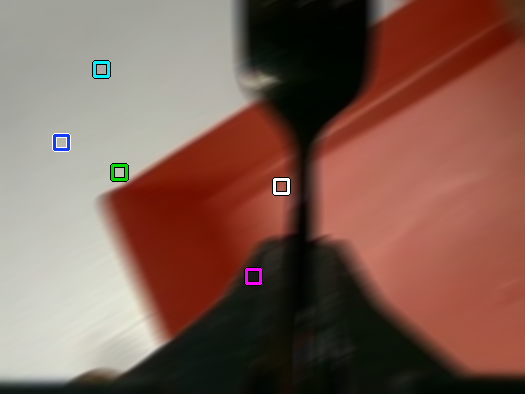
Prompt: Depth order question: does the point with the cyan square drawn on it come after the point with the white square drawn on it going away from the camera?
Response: yes

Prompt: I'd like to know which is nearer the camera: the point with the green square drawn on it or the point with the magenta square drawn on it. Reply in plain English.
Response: Of the point with the magenta square drawn on it and the point with the green square drawn on it, the one nearer the lens is the point with the magenta square drawn on it.

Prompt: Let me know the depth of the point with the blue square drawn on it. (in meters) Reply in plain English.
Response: From the viewpoint of this photo, the point with the blue square drawn on it is 0.444 m away.

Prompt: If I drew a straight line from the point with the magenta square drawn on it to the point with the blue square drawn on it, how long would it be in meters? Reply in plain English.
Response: distance from the point with the magenta square drawn on it to the point with the blue square drawn on it is roughly 0.344 m

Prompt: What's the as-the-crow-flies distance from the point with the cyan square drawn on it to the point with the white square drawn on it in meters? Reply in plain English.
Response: The distance separating the point with the cyan square drawn on it and the point with the white square drawn on it is roughly 0.171 m.

